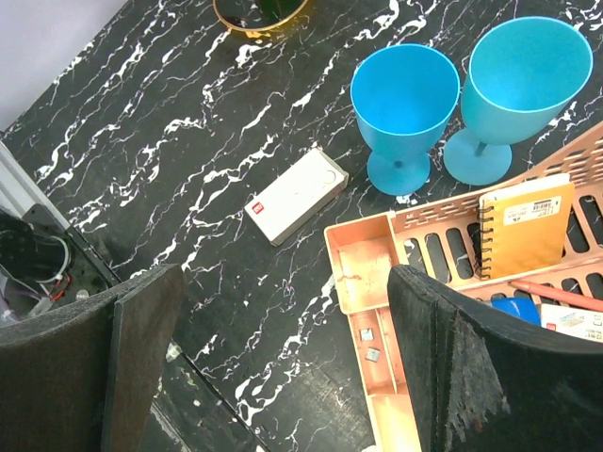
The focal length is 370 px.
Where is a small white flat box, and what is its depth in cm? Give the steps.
Pixel: (297, 197)
Edges: (259, 228), (335, 162)
Apparent size = √((335 − 259)² + (228 − 162)²) = 101 px
Actual size ≈ 11.6 cm
Depth = focal length × actual size / apparent size = 370 × 11.6 / 101 = 42.5 cm
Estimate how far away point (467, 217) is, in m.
0.412
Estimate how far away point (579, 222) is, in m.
0.387
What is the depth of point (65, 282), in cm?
50.3
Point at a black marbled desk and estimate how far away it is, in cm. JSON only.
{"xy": [189, 113], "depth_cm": 53.5}
